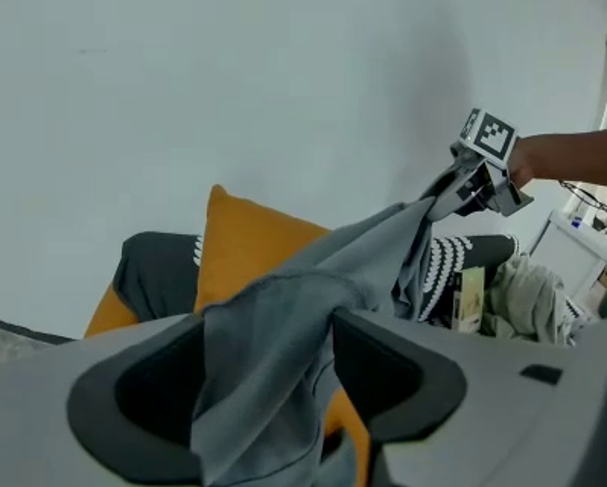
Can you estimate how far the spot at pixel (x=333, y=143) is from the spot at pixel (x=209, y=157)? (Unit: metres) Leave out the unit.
0.269
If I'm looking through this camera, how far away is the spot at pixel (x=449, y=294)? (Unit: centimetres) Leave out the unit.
76.0
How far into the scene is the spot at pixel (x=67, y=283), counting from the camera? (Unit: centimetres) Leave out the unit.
43.2
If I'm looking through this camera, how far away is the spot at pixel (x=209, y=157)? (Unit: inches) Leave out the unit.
16.0
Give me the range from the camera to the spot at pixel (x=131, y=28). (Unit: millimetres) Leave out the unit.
213
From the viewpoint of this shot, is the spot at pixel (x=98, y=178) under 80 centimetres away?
Yes
